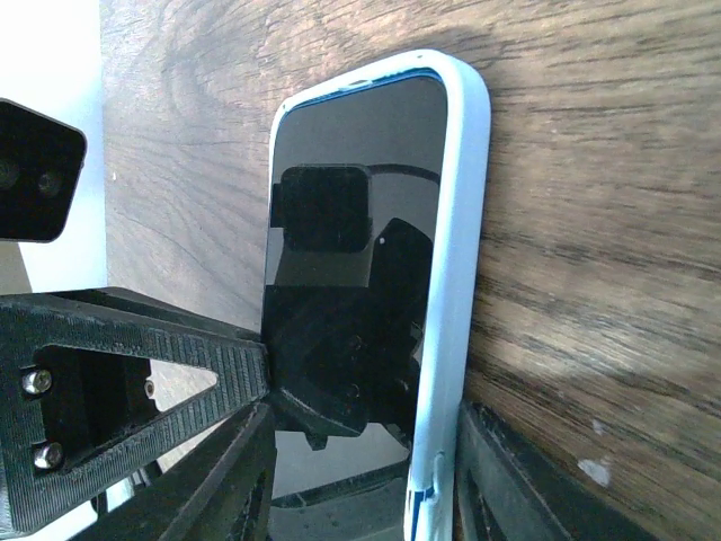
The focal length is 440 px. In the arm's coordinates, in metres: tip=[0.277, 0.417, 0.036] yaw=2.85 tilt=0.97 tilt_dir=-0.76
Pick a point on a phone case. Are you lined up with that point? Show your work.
Phone case: pixel (429, 502)
Spot straight below the gripper: (389, 421)
Error right in the picture ≈ 0.012 m
Error up in the picture ≈ -0.013 m
Picture right, in the arm's axes = (cos(yaw), sin(yaw)) = (cos(2.85), sin(2.85)) = (-0.958, 0.287)
Picture up, in the arm's axes = (-sin(yaw), cos(yaw)) = (-0.287, -0.958)
Move = error right · picture right + error up · picture up = 0.012 · (-0.958, 0.287) + (-0.013) · (-0.287, -0.958) = (-0.008, 0.016) m
Goal = tip + move = (0.277, 0.417) + (-0.008, 0.016) = (0.269, 0.433) m
Length of the move = √((-0.008)² + 0.016²) = 0.018 m
Lined up (within 0.02 m)? 0.018 < 0.02, so yes
